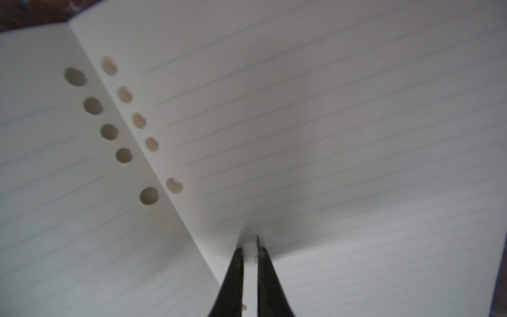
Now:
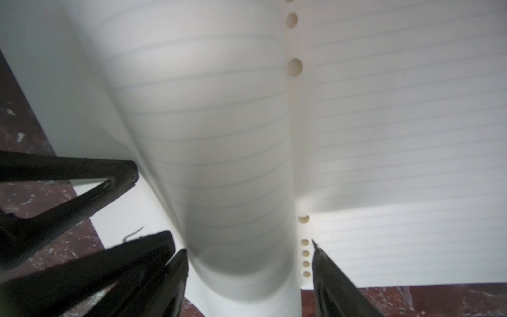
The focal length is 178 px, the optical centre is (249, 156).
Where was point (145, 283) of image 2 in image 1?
moved
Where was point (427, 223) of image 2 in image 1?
[376, 295]
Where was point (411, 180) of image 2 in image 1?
[350, 264]
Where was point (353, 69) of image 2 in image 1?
[258, 180]
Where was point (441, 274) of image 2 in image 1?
out of view
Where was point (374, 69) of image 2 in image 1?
[280, 178]
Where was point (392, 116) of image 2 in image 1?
[312, 215]
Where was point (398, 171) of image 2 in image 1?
[334, 258]
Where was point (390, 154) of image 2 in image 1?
[321, 246]
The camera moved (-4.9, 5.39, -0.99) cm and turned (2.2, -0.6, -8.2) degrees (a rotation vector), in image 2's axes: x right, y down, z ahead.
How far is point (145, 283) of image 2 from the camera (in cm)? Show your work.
Match in image 1: it moved, so can't triangulate
Depth by eye ~ 7.5 cm
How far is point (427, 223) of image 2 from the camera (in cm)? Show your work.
Match in image 1: (376, 295)
Lens distortion: small, but non-square pixels can throw off triangulation
Depth by eye ~ 11.6 cm
